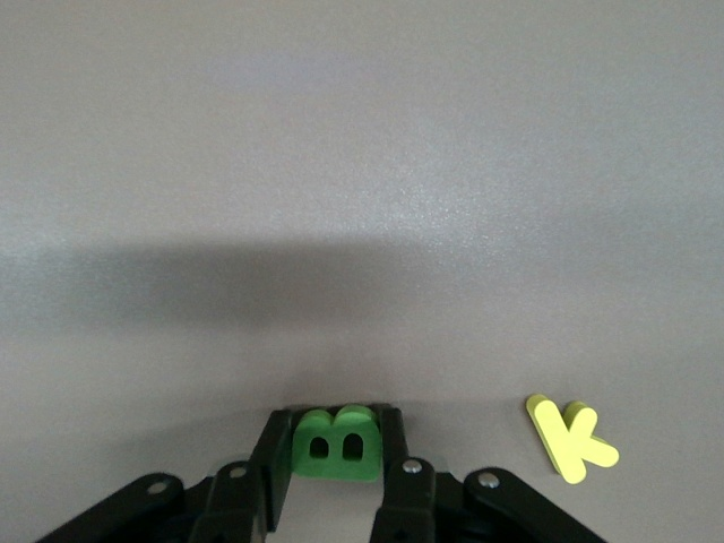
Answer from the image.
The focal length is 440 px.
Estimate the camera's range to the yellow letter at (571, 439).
15.5 centimeters

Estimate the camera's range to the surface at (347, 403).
15.8 centimeters

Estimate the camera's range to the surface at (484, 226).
15.8 centimeters

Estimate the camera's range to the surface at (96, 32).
14.8 centimeters

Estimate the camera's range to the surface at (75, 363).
15.2 centimeters

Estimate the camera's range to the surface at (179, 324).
15.4 centimeters

